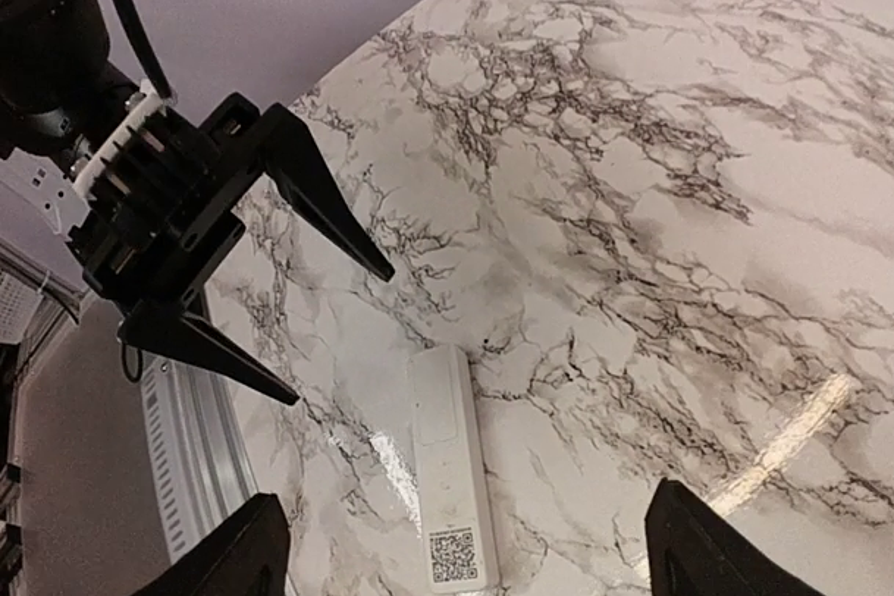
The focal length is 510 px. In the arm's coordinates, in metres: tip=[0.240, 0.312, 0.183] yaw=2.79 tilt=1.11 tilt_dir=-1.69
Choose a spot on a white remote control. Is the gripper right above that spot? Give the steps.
White remote control: at (458, 540)
Where the gripper would land: (607, 540)
Gap right in the image ≈ -0.075 m
Gap up in the image ≈ 0.004 m
Image right, in the arm's axes = (cos(yaw), sin(yaw)) = (cos(2.79), sin(2.79)) = (-0.939, 0.344)
Image up, in the arm's axes = (-sin(yaw), cos(yaw)) = (-0.344, -0.939)
Move = gap right × image right + gap up × image up = -0.075 × (-0.939, 0.344) + 0.004 × (-0.344, -0.939) = (0.069, -0.030) m
Target = tip + move = (0.240, 0.312) + (0.069, -0.030) = (0.309, 0.282) m
Distance to move = √(0.069² + (-0.030)²) = 0.075 m
Lined up (within 0.02 m)? 0.075 ≥ 0.02, so no
